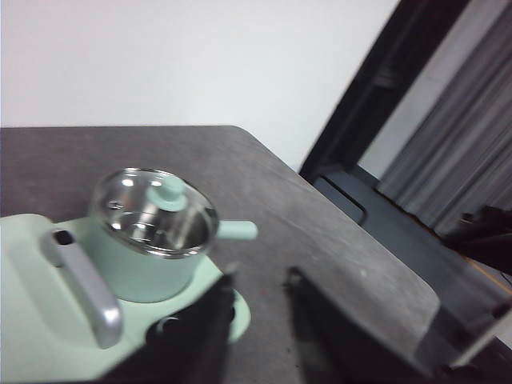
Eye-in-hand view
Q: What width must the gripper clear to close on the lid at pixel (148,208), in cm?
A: 10.5 cm.
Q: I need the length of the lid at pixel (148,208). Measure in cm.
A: 15.4 cm.
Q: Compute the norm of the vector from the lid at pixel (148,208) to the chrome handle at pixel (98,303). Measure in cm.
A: 13.9 cm.
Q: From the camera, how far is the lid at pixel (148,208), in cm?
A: 45.8 cm.
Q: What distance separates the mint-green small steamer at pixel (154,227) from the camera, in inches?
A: 17.4 in.
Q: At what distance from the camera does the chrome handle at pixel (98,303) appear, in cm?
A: 34.9 cm.
